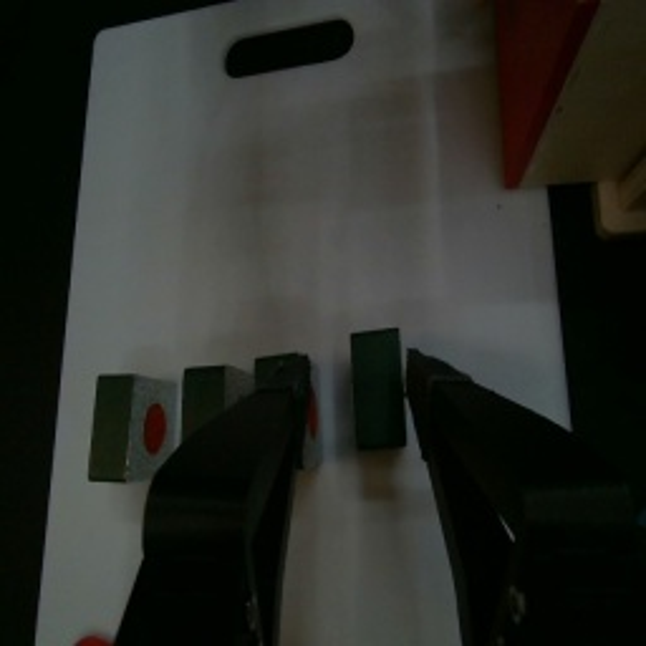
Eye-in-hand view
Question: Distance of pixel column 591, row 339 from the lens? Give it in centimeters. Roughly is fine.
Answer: roughly 18 cm

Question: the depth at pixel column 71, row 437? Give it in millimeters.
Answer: roughly 221 mm

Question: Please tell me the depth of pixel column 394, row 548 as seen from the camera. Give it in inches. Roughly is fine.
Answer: roughly 7 in

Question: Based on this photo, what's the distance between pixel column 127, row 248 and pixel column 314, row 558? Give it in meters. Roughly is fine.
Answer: roughly 0.17 m

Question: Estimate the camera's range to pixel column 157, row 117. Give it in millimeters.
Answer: roughly 245 mm

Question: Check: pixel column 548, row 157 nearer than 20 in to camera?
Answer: yes

